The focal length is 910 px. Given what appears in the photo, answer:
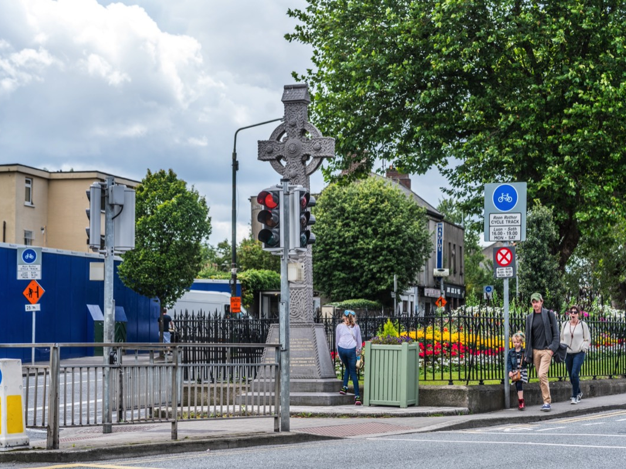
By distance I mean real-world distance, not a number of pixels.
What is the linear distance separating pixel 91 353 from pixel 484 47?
16.2 meters

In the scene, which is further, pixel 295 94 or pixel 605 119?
pixel 605 119

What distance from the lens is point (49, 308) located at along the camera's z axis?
111ft

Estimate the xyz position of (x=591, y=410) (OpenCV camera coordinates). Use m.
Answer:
(4.99, 3.15, 16.31)

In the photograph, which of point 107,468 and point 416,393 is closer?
point 107,468

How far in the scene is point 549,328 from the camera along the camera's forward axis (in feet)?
52.6

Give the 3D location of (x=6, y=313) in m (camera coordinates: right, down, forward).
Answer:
(-10.58, 2.75, 31.50)

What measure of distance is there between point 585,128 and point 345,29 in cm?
833

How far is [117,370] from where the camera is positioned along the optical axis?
35.2 feet

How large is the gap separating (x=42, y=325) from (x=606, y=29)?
2184 centimetres

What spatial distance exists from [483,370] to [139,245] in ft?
72.3

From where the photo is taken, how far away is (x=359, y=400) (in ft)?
51.6

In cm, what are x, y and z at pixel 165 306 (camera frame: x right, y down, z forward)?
(-643, 315, 3961)

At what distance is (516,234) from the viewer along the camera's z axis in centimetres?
1579

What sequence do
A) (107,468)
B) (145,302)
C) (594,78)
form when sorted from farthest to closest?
1. (145,302)
2. (594,78)
3. (107,468)

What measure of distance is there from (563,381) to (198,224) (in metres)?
22.5

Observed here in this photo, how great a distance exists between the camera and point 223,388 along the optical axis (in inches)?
452

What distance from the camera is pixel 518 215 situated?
15787 millimetres

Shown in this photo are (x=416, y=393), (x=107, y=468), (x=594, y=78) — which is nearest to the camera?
(x=107, y=468)

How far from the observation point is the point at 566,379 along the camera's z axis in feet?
61.9

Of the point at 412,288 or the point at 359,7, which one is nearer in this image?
the point at 359,7

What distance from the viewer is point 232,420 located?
12370mm

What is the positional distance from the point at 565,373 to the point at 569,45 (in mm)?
11881
